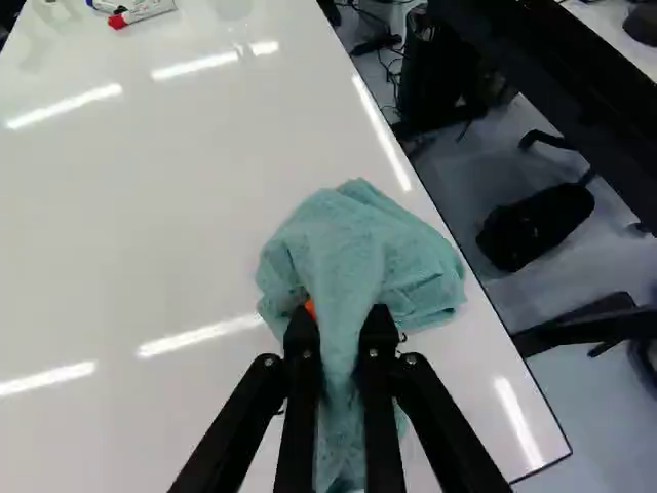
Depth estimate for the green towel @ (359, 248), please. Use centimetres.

roughly 14.6 cm

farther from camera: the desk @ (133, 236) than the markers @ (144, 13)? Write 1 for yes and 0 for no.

0

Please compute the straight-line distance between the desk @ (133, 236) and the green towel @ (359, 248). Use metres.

roughly 0.249 m

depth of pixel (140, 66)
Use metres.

roughly 0.360 m

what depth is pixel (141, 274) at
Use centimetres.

roughly 23.6 cm

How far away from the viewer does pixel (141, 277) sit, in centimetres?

roughly 23.4 cm

